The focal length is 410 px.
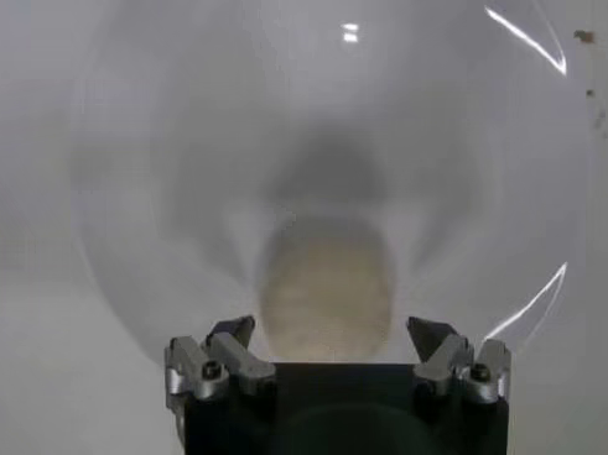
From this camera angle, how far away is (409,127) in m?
0.261

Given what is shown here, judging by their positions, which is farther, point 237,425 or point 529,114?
point 529,114

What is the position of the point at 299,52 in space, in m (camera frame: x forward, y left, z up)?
(0.253, 0.003, 0.109)

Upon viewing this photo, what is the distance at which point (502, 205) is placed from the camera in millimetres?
266

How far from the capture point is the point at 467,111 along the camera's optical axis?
26.2 cm

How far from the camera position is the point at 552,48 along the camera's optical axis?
0.263 metres

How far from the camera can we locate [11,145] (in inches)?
9.74

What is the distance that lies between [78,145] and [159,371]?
0.146 metres

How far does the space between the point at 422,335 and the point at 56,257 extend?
0.221 m

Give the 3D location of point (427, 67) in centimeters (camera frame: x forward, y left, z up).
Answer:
(25.9, -8.0, 10.3)

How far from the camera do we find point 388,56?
0.257 metres

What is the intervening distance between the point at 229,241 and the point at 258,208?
0.027 m

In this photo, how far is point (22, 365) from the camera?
252 mm

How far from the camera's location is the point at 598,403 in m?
0.280

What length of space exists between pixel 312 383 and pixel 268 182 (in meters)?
0.137

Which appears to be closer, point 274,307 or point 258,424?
point 258,424
